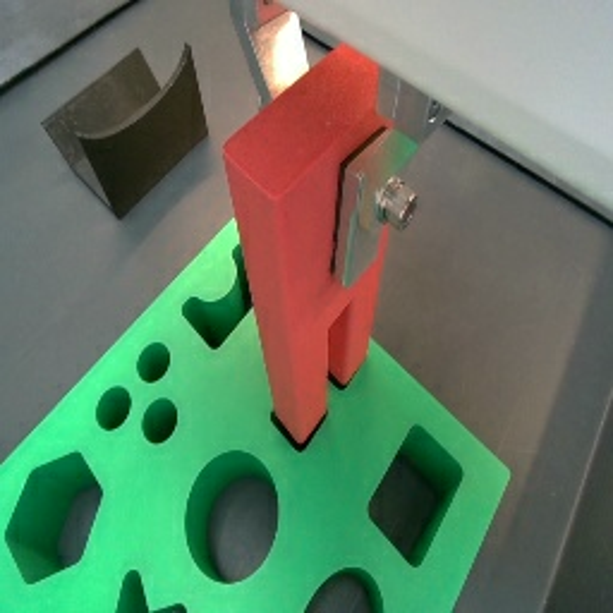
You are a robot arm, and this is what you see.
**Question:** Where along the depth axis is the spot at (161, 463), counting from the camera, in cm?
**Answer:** 22.1 centimetres

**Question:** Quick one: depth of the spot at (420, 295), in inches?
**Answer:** 12.5 inches

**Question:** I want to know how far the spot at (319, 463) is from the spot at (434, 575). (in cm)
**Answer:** 7.4 centimetres

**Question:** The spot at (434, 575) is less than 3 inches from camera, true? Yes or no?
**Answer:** no

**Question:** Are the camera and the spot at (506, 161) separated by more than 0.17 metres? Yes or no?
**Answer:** yes

